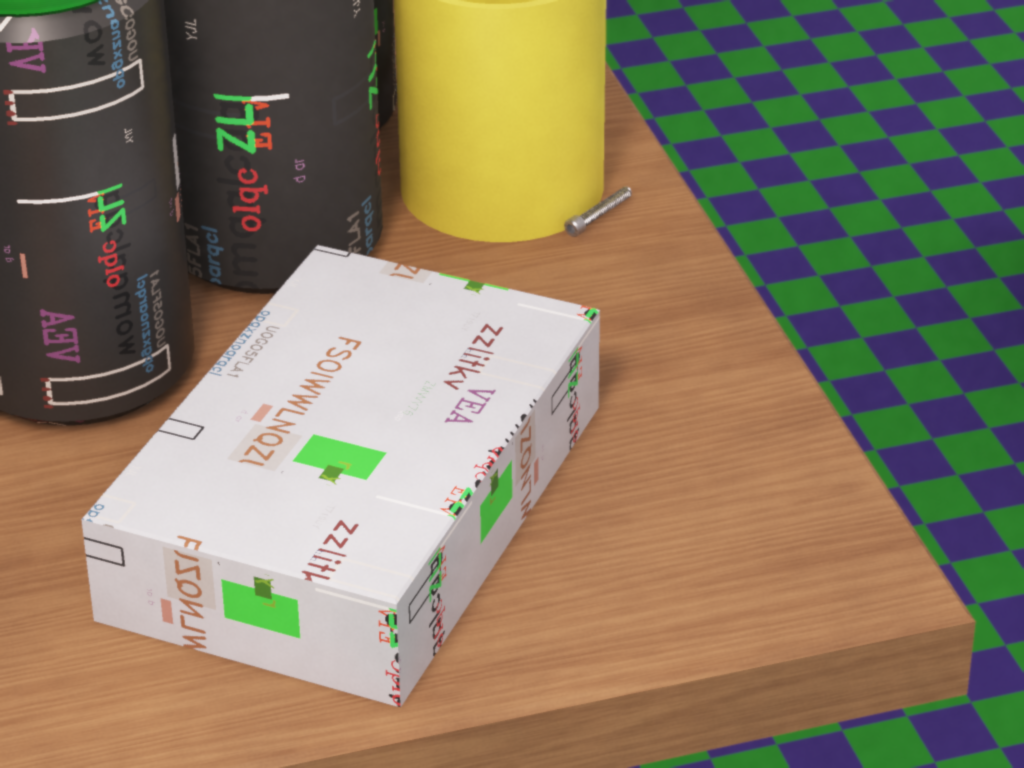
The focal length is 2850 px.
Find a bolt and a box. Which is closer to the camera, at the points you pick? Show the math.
Bolt: at (595, 212), depth ≈ 91.2 cm
Box: at (346, 473), depth ≈ 75.1 cm
Comparison: 75.1 < 91.2
Closer to the camera: box
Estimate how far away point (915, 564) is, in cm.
77.5
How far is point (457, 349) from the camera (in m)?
0.796
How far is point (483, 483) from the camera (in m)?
0.751
